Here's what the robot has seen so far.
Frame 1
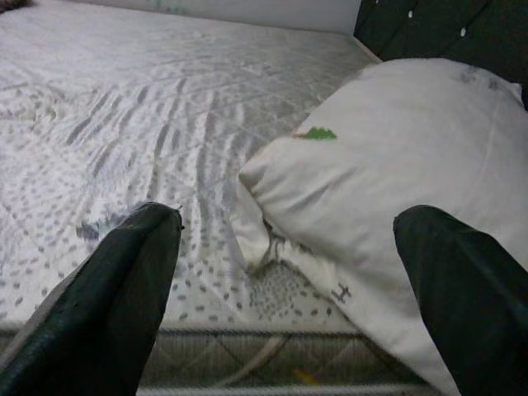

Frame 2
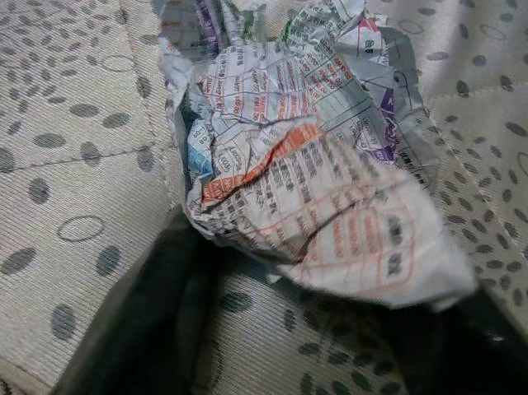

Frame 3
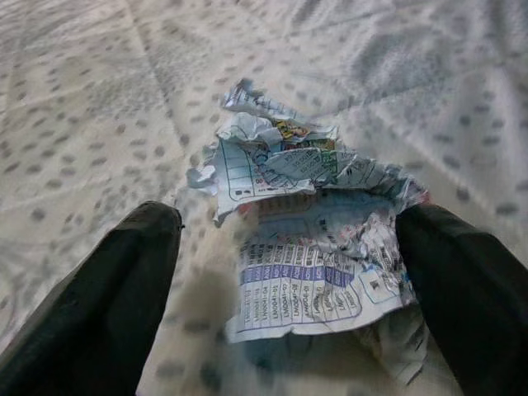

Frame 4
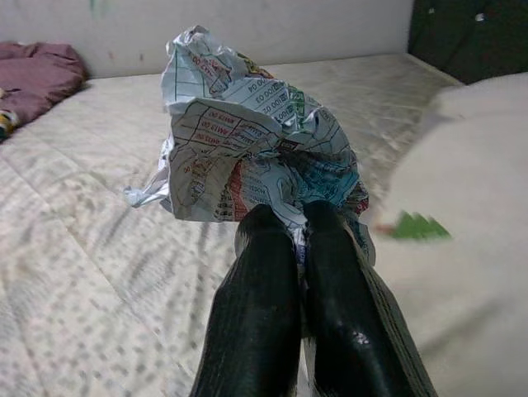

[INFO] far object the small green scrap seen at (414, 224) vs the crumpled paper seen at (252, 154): The small green scrap.
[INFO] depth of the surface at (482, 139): 12.6 inches.
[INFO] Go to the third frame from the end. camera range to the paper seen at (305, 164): 2.7 inches.
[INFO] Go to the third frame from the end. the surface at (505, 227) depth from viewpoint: 3.9 inches.
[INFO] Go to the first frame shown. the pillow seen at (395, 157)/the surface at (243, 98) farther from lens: The surface at (243, 98).
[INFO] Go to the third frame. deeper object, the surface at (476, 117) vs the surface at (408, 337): The surface at (476, 117).
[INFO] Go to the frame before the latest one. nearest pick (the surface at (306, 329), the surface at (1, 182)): The surface at (306, 329).
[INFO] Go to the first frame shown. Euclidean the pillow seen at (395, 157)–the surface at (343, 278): 5.3 inches.
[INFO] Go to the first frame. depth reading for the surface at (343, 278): 13.5 inches.
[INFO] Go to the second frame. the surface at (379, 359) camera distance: 3.1 inches.
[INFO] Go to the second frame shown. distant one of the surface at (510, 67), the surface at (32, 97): The surface at (510, 67).
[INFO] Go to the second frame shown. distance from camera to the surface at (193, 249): 3.0 inches.
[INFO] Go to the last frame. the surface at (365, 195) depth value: 4.8 inches.
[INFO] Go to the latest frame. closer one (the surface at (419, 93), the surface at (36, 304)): The surface at (36, 304).
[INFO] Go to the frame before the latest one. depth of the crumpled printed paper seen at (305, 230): 4.0 inches.
